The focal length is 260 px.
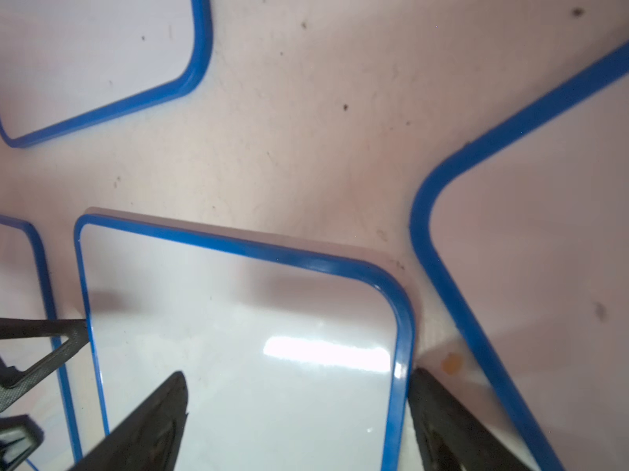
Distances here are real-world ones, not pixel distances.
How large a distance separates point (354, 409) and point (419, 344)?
42mm

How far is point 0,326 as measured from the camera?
17.1 cm

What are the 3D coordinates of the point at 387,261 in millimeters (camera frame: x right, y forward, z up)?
(26, 99, -9)

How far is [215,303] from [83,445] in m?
0.253

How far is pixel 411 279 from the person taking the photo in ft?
0.318

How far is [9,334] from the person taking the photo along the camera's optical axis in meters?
0.174

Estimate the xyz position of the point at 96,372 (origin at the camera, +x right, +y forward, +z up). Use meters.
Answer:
(-0.177, 0.205, -0.104)

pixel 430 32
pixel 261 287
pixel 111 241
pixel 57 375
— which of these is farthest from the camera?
pixel 57 375

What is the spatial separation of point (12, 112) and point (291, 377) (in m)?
0.267

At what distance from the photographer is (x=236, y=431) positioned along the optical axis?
0.148 m

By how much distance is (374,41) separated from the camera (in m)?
0.088

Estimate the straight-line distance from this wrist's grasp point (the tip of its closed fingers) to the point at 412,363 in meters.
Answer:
0.042

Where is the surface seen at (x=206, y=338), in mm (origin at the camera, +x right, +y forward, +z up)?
(-60, 145, -54)

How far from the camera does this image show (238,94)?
0.110m

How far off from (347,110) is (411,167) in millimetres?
29

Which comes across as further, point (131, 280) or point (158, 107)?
point (131, 280)

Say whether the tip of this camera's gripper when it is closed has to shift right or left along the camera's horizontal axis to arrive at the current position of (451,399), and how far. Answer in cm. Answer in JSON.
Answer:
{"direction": "right", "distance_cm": 4.3}

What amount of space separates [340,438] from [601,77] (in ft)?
0.478

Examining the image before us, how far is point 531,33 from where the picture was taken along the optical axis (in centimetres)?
7.3

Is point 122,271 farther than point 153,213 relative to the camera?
Yes

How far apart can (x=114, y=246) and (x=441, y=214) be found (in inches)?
7.40

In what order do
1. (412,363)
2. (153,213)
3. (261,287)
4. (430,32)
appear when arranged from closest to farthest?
(430,32) < (412,363) < (261,287) < (153,213)

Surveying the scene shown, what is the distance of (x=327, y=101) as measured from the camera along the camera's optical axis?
9.7cm

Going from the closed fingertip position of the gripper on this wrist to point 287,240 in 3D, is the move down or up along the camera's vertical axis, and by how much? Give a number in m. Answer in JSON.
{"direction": "up", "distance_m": 0.049}

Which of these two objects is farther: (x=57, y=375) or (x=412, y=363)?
(x=57, y=375)

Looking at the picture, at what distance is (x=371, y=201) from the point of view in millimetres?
97

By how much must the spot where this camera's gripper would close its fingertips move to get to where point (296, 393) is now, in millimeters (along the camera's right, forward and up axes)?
(-5, 31, -20)
